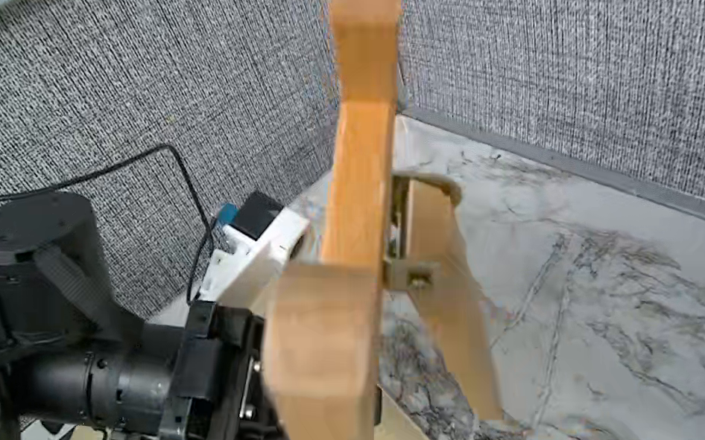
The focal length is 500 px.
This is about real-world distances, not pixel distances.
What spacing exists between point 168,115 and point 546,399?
526 mm

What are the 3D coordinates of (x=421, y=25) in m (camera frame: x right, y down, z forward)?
(0.097, -0.260, 0.702)

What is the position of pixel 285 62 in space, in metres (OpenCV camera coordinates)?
(-0.099, -0.216, 0.713)

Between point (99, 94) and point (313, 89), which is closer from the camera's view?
point (99, 94)

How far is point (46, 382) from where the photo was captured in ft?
0.834

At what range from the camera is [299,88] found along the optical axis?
73.9cm

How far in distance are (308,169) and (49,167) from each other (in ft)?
1.186

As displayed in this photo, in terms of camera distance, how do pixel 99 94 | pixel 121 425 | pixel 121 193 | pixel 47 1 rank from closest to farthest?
pixel 121 425 → pixel 47 1 → pixel 99 94 → pixel 121 193

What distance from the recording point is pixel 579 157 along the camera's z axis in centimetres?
62.4

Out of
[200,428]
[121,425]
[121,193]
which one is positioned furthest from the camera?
[121,193]

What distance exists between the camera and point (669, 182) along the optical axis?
54.8 cm

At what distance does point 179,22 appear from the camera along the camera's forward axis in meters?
0.607

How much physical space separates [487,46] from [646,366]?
385 millimetres

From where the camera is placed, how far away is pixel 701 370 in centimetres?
42.9

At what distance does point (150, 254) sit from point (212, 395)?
50.3 cm

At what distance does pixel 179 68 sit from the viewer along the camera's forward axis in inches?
24.65

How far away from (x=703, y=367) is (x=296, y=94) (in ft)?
1.849

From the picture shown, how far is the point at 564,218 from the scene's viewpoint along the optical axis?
1.908ft

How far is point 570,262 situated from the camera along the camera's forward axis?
1.764 ft

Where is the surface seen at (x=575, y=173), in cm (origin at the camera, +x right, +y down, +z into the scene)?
(27.1, -5.6, 62.2)

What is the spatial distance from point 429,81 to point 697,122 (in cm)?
35.4

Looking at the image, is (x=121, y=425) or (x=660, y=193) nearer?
(x=121, y=425)

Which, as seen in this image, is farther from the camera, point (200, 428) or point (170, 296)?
point (170, 296)
